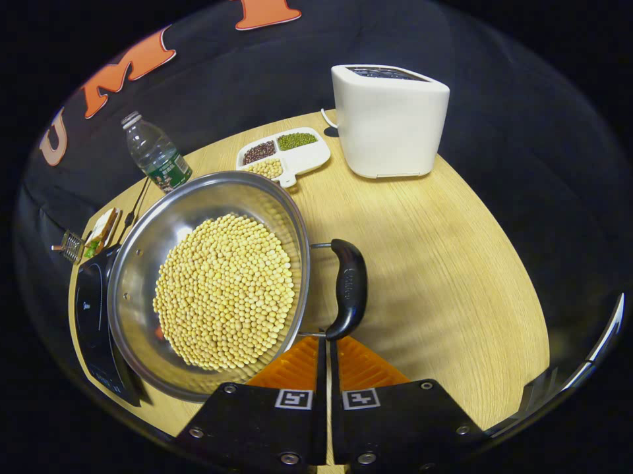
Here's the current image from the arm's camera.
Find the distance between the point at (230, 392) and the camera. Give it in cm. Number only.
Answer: 5.5
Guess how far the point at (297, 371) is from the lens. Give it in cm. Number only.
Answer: 8.4
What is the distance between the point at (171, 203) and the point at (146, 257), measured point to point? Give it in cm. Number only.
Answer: 9.8
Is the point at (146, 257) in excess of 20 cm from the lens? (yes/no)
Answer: Yes
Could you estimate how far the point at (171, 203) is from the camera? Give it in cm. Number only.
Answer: 25.6
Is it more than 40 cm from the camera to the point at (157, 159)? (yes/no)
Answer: No
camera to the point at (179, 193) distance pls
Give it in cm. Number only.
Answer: 25.4
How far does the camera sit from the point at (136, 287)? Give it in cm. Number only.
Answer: 22.4
